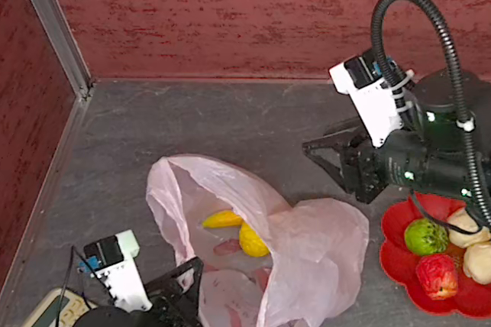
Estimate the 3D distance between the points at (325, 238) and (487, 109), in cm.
38.5
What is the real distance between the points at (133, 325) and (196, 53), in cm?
79.4
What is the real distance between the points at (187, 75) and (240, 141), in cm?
23.2
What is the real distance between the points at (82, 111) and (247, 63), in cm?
38.2
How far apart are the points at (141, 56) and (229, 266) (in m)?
0.54
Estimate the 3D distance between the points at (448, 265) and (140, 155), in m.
0.63
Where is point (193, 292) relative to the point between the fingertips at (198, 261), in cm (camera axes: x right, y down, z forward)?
0.3, 2.9, -3.7
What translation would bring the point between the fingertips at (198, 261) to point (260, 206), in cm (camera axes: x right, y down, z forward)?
7.4, -6.4, 5.0
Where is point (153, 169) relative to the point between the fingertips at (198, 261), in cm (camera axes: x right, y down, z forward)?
-7.0, -11.4, 4.2
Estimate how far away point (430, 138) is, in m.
0.49
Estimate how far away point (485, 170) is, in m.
0.47
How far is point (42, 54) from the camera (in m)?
1.12
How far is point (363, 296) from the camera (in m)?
0.90
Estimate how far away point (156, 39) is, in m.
1.19
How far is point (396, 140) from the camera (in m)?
0.55
